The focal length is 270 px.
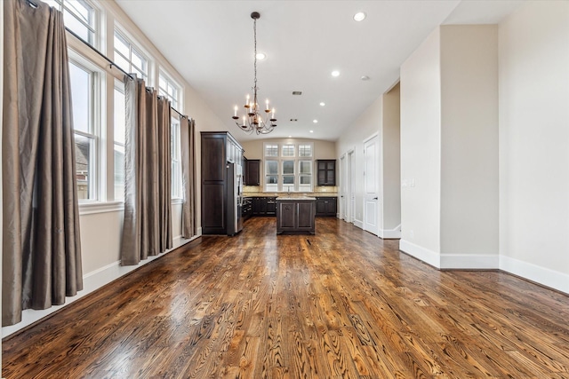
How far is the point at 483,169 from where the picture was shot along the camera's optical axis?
346cm

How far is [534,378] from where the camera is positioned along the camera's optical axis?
1.45 metres

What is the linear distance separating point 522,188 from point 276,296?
3.06 m

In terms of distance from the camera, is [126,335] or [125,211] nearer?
[126,335]

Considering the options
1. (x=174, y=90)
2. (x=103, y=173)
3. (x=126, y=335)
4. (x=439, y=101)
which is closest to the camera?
(x=126, y=335)

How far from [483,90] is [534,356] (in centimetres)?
310

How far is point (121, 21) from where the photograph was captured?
10.6 feet

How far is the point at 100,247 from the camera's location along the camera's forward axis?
9.32ft

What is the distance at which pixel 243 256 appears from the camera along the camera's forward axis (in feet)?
13.7

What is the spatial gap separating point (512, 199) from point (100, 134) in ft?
15.8

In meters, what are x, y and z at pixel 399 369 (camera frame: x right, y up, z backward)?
(0.64, -1.00, -1.51)

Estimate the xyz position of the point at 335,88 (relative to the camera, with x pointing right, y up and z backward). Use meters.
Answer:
(1.06, 2.11, -5.65)

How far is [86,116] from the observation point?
9.30ft

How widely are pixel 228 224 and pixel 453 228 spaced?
4.24 m

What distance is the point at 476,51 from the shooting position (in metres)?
3.49

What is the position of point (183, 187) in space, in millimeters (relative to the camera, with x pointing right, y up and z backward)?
(-1848, 33, -4969)

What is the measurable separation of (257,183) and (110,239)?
8.56 meters

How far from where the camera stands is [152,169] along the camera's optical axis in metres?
3.57

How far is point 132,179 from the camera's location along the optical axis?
10.5ft

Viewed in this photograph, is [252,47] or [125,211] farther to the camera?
[252,47]

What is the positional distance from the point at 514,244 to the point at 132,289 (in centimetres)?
433

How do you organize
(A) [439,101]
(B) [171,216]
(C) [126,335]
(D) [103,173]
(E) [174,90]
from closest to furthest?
(C) [126,335] → (D) [103,173] → (A) [439,101] → (B) [171,216] → (E) [174,90]
